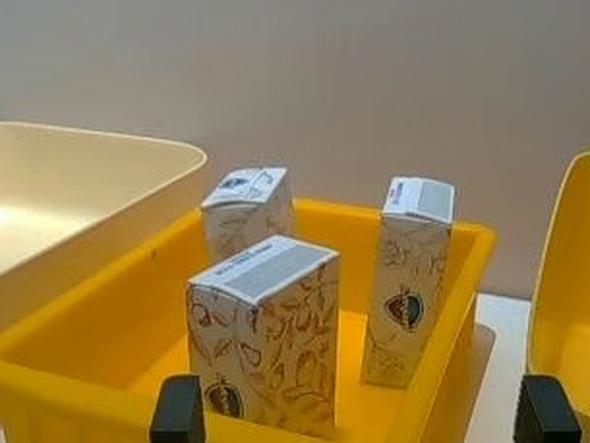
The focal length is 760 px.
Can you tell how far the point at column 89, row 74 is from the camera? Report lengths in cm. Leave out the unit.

60.1

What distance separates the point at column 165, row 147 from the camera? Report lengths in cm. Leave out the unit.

58.1

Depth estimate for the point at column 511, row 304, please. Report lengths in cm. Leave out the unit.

50.9

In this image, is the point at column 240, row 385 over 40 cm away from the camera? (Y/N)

N

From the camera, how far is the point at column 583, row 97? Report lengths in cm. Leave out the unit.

46.6

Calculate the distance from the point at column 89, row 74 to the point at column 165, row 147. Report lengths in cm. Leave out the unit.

8.8

